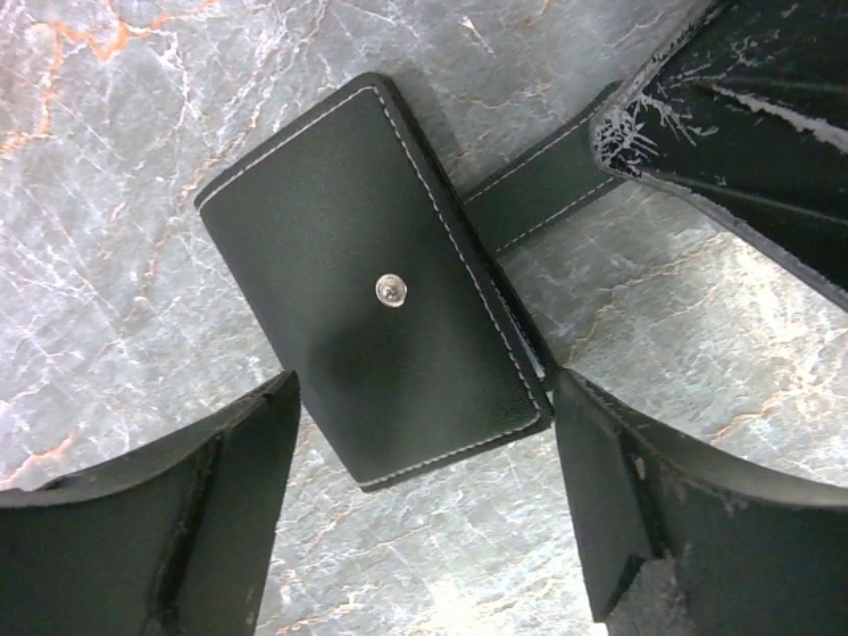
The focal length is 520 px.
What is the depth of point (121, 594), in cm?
6.5
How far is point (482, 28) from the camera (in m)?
0.136
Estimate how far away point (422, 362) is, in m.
0.146
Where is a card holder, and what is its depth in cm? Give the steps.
Position in the image: (359, 265)
Opposite edges: (285, 128), (465, 454)
Size in the image = sqrt((465 - 285)^2 + (454 - 128)^2) = 372 px
Physical size ≈ 10.4 cm
Depth = focal length * physical size / size in the image = 520 * 10.4 / 372 = 14.5 cm
